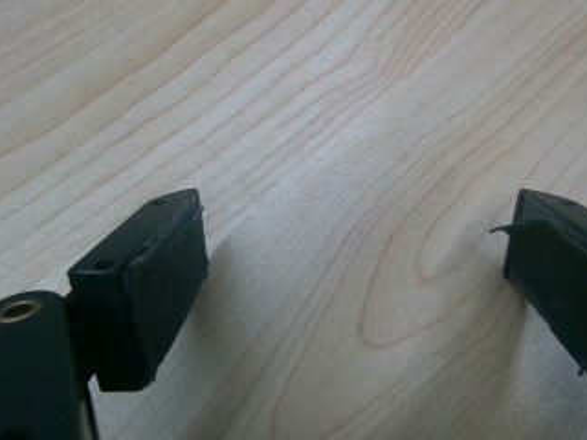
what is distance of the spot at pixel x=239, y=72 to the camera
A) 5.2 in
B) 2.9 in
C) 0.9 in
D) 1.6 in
A)
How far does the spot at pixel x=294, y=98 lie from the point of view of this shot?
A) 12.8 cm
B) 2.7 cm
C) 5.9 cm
A)
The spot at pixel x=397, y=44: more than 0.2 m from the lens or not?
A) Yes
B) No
B)
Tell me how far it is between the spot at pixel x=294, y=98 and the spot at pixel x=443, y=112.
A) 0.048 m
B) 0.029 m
A)
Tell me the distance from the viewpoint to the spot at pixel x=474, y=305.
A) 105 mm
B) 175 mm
A)
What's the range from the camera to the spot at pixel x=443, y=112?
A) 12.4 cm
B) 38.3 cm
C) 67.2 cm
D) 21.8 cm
A)
